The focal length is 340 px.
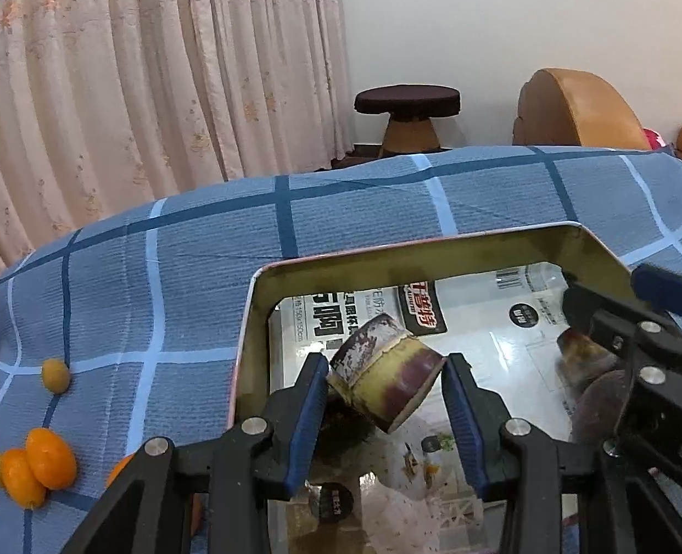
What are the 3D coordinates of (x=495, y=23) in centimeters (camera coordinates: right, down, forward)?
(92.4, -163.8, 153.7)

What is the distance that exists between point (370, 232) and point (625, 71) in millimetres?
2477

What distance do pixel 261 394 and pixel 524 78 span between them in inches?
94.87

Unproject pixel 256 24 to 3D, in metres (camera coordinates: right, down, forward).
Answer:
(-0.450, -1.199, 1.253)

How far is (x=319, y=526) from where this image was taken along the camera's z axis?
111 mm

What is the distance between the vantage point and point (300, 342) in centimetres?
18.6

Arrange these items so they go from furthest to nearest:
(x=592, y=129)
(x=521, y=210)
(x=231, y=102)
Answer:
(x=231, y=102)
(x=592, y=129)
(x=521, y=210)

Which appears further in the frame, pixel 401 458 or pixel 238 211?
pixel 238 211

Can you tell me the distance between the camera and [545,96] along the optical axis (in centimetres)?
102.6

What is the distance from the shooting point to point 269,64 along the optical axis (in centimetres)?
143.5

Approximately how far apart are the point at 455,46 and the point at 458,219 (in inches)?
88.30

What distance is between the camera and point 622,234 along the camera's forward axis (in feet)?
0.648

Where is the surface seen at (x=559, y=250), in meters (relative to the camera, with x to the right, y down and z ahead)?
(0.141, -0.018, 0.185)

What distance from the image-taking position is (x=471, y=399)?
8.4 cm

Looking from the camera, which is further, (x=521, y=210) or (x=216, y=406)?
(x=521, y=210)

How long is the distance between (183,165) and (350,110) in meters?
1.456

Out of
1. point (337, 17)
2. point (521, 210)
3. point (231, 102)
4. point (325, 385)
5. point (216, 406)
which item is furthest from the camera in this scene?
point (337, 17)

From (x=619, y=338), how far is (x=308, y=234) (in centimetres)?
18.3

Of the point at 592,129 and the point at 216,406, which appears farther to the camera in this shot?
the point at 592,129

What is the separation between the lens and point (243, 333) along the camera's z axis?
14.1 centimetres

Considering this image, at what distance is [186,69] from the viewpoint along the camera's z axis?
3.135 feet

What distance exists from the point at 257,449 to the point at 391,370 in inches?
1.79

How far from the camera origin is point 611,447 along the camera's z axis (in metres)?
0.055
